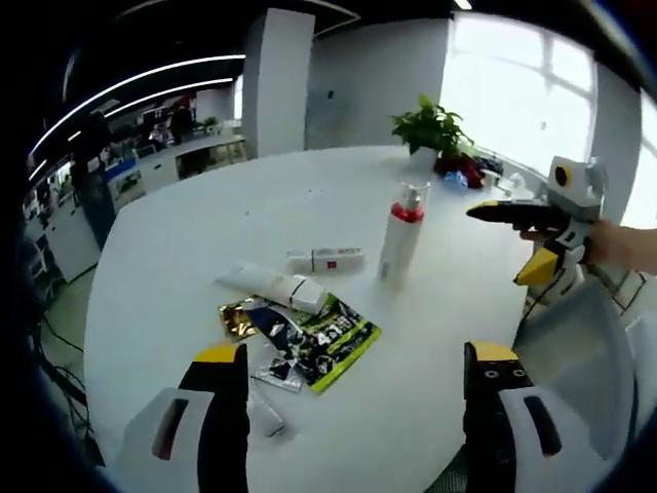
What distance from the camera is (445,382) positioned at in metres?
0.21

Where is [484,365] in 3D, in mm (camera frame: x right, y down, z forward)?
(62, 52, 77)

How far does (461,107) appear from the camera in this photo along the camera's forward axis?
1680 mm

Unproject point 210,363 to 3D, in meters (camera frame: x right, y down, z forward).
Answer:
(-0.063, 0.050, 0.074)

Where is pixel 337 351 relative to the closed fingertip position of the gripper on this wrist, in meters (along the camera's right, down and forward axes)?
(-0.012, 0.064, 0.111)

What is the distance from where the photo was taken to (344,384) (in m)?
0.21

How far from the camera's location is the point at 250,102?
1.98 m

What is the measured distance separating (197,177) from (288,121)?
2.11 meters

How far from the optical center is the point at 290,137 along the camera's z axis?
250.6 cm

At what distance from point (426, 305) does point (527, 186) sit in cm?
208.2

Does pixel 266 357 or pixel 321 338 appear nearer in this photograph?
pixel 266 357

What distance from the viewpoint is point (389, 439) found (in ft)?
0.51

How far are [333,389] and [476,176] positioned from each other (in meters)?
1.01

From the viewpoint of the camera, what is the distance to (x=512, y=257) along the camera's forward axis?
440 mm

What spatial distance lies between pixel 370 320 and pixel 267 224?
311 millimetres

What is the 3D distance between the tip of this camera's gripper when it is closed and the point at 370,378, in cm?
13.0

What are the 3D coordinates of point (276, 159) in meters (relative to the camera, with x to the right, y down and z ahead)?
(-0.354, -0.451, 0.942)

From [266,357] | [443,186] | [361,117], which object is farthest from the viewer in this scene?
[361,117]

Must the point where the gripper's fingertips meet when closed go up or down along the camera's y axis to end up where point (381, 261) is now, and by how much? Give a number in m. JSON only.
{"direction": "up", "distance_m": 0.038}

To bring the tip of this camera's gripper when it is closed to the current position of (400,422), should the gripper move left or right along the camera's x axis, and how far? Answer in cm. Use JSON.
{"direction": "right", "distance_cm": 5.6}

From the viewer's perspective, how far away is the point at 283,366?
0.21 meters

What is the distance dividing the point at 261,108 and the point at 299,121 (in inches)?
23.80

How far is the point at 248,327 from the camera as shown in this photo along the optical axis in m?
0.25

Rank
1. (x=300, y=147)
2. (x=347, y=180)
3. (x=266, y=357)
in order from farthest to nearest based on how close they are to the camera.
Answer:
(x=300, y=147) → (x=347, y=180) → (x=266, y=357)

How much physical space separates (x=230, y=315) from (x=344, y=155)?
3.401 ft

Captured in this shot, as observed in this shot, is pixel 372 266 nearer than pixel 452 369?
No

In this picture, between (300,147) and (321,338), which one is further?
(300,147)
